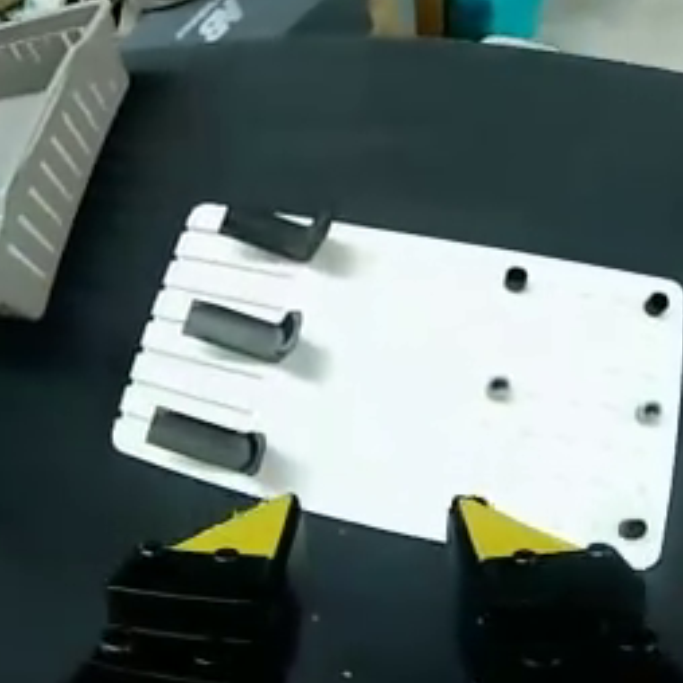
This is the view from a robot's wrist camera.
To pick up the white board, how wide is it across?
~6.3 inches

